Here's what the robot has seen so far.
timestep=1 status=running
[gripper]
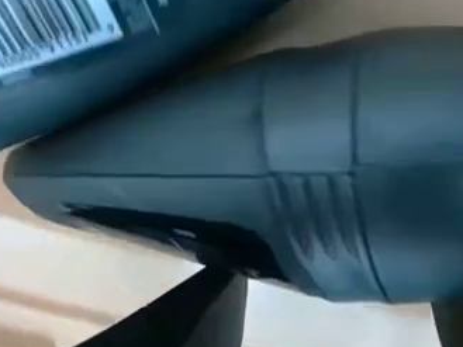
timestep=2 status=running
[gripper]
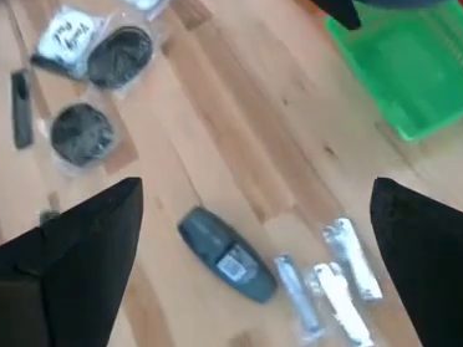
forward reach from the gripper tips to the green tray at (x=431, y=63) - 32.4 centimeters
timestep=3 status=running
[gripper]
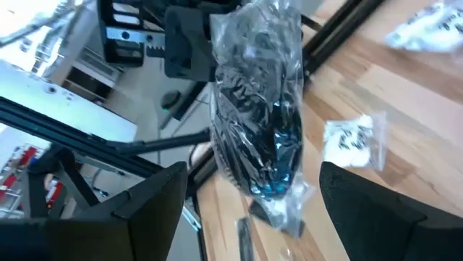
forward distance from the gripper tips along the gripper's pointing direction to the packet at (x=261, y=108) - 3.0 centimeters
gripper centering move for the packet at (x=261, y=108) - Right 0.6 centimeters and up 2.2 centimeters
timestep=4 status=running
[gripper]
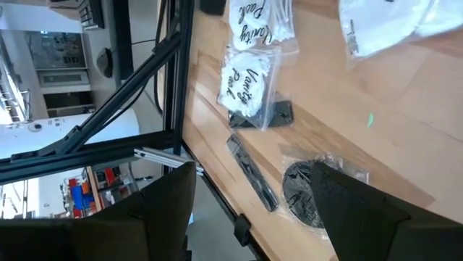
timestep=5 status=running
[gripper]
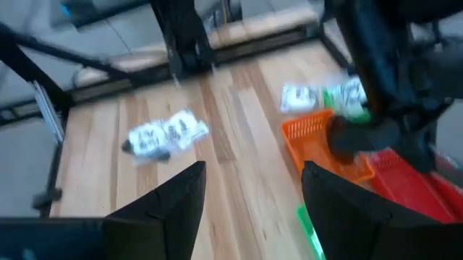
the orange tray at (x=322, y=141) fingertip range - 41.9 centimeters
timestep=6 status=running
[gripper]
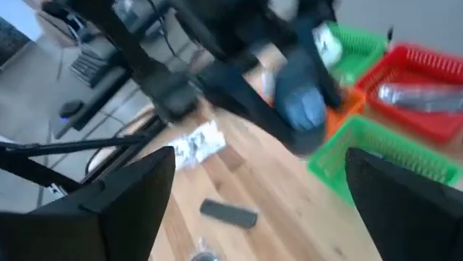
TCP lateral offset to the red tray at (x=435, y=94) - Right 29.6 centimeters
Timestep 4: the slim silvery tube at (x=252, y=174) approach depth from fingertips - 20.0 centimeters
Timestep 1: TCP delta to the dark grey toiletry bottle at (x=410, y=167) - Right 0.5 centimeters, up 3.7 centimeters and back 3.6 centimeters
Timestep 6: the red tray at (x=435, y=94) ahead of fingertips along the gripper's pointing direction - 29.9 centimeters
